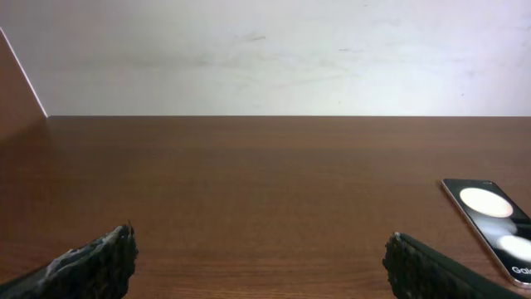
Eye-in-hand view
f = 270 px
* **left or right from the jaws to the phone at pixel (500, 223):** Right.
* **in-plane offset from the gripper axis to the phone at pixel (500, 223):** 28.3 cm to the right, 14.8 cm down.
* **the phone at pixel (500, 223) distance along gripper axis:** 18.0 cm.
